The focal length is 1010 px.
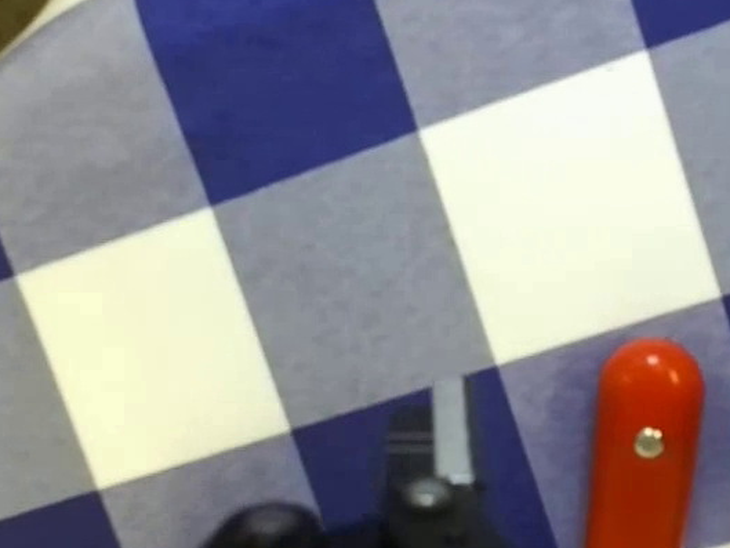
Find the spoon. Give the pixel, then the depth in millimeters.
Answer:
[640, 504], 165 millimeters

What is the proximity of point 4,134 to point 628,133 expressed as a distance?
4.41 inches

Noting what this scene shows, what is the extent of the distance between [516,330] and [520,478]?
2.7cm

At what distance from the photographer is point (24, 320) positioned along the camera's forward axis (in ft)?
0.640

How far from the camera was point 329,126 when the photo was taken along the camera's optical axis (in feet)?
0.588

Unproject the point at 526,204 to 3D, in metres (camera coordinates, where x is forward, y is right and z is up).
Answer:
(0.174, 0.028, 0.012)

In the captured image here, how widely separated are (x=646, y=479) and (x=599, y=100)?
0.210 ft

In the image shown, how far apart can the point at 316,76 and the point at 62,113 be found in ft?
0.156

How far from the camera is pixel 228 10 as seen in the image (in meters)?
0.180

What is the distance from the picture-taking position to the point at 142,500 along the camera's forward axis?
0.195 m

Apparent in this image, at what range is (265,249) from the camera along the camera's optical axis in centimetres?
18.4

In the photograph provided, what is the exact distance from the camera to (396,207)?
179 millimetres

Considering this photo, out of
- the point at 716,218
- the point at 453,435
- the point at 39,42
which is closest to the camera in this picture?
the point at 453,435

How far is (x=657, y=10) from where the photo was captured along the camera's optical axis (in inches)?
6.55

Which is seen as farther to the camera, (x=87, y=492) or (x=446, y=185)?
(x=87, y=492)

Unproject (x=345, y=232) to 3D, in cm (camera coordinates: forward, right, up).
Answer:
(18.1, -0.3, 0.7)

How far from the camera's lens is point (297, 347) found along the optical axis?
185mm

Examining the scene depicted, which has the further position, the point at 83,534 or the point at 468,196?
the point at 83,534
